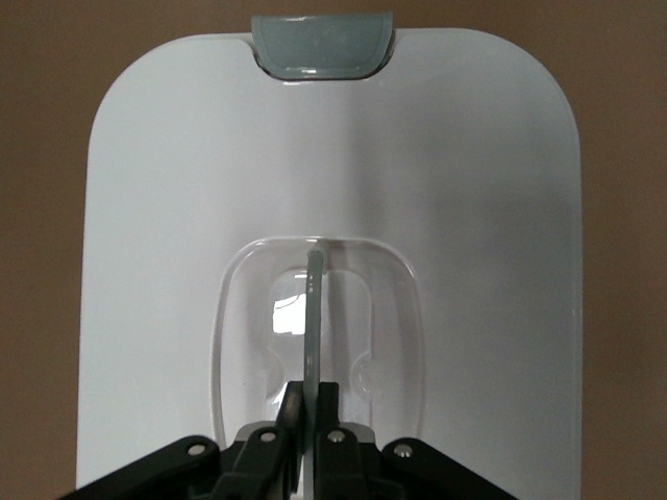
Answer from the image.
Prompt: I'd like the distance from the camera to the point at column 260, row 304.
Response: 26.1 centimetres

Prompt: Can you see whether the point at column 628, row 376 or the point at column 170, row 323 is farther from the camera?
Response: the point at column 628, row 376

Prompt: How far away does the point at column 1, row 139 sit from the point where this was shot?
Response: 35.7 centimetres

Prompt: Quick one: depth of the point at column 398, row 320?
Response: 25.4 centimetres

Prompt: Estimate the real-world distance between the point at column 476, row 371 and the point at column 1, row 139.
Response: 43.7 centimetres

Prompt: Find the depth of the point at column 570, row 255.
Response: 25.7 centimetres

